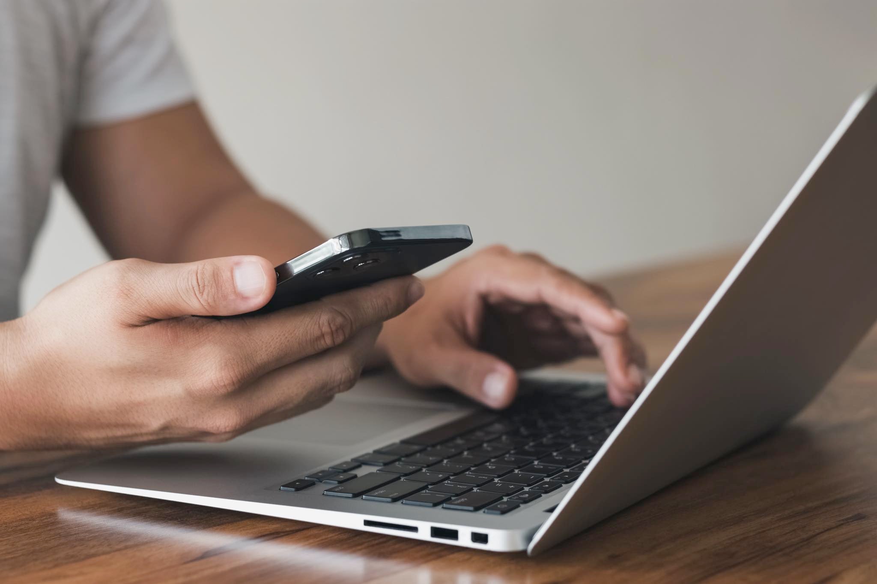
[INFO] distance from camera to the laptop keyboard @ <482, 455>: 81.7 centimeters.
[INFO] point <329, 349> distance from viewpoint: 81.8 centimeters.
[INFO] camera range to the smartphone @ <363, 260>: 73.2 centimeters.
